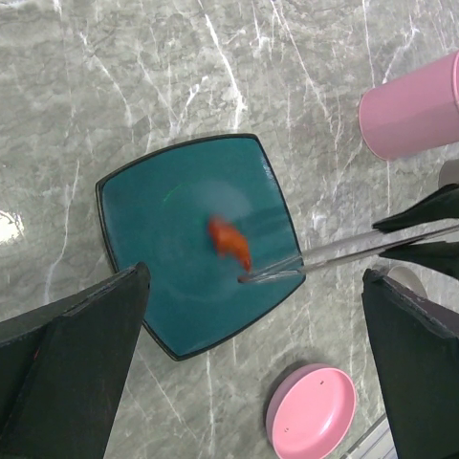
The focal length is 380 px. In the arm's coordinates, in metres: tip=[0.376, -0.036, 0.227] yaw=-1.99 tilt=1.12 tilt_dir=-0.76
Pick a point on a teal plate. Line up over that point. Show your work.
Teal plate: pixel (159, 201)
Where the gripper would land: (123, 276)
Error right in the image ≈ 0.021 m
Error up in the image ≈ 0.065 m
Image right, in the arm's axes = (cos(yaw), sin(yaw)) = (cos(-1.99), sin(-1.99)) = (-0.407, -0.913)
Image up, in the arm's axes = (-sin(yaw), cos(yaw)) = (0.913, -0.407)
Move = error right * image right + error up * image up = 0.021 * (-0.407, -0.913) + 0.065 * (0.913, -0.407) = (0.051, -0.046) m
Target = tip + move = (0.376, -0.036) + (0.051, -0.046) = (0.427, -0.082) m
Distance to move = sqrt(0.051^2 + (-0.046)^2) = 0.069 m
Lined up to begin with (within 0.02 m)? 0.069 >= 0.02, so no
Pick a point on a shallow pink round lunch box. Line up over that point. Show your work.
Shallow pink round lunch box: pixel (312, 406)
Where the gripper would land: (123, 276)
Error right in the image ≈ 0.216 m
Error up in the image ≈ -0.147 m
Image right, in the arm's axes = (cos(yaw), sin(yaw)) = (cos(-1.99), sin(-1.99)) = (-0.407, -0.913)
Image up, in the arm's axes = (-sin(yaw), cos(yaw)) = (0.913, -0.407)
Move = error right * image right + error up * image up = 0.216 * (-0.407, -0.913) + (-0.147) * (0.913, -0.407) = (-0.222, -0.137) m
Target = tip + move = (0.376, -0.036) + (-0.222, -0.137) = (0.154, -0.173) m
Distance to move = sqrt((-0.222)^2 + (-0.137)^2) = 0.261 m
Lined up to begin with (within 0.02 m)? 0.261 >= 0.02, so no
